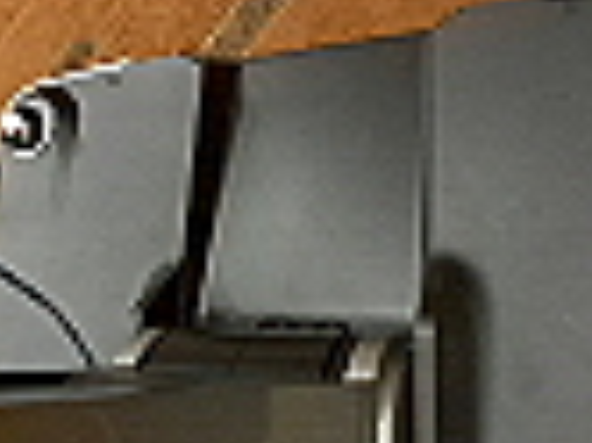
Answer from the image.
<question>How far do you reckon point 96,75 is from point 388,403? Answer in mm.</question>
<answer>Estimated: 399 mm.</answer>
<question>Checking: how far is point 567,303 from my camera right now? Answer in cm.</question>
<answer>About 37.9 cm from the camera.</answer>
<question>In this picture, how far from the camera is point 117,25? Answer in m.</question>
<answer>About 0.890 m from the camera.</answer>
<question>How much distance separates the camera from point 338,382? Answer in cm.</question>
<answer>Its depth is about 32.4 cm.</answer>
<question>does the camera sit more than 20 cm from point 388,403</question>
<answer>yes</answer>
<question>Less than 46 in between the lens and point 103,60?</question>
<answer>yes</answer>
